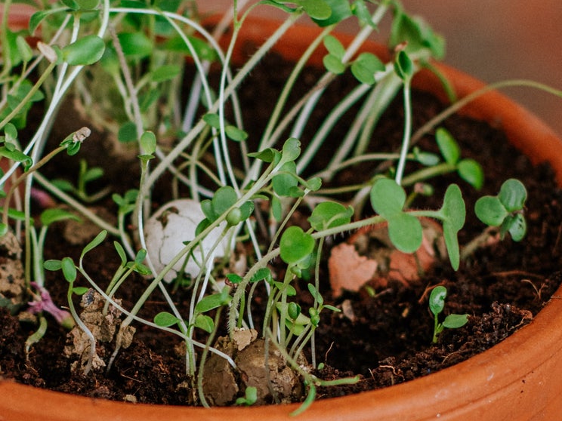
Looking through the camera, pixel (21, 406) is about 392 millimeters away.
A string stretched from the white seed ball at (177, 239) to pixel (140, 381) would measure 46 millimeters.
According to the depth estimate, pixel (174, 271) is 446 millimeters from the camera.
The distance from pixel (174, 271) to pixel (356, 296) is 45 millimeters.
